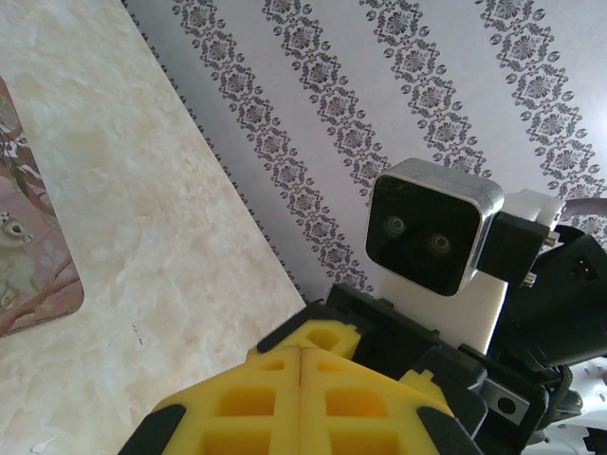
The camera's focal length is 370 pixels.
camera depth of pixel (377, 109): 598 mm.
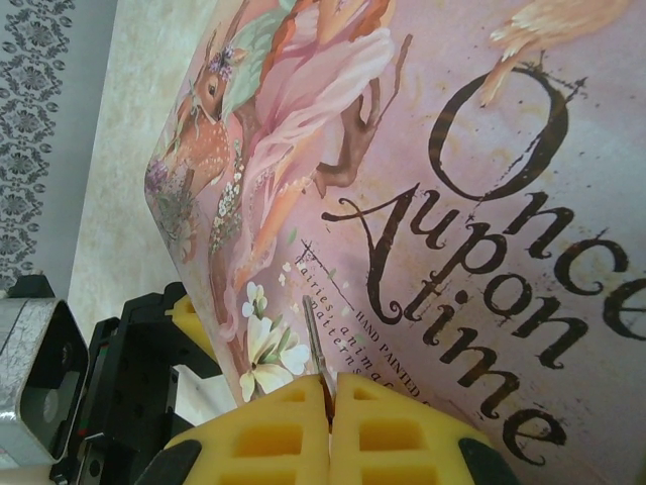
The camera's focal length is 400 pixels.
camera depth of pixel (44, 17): 537 mm.
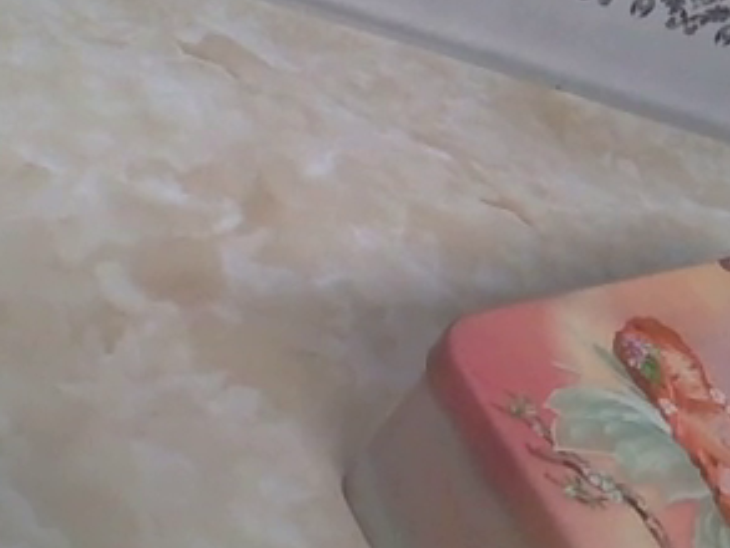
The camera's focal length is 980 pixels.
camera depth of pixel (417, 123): 494 mm.
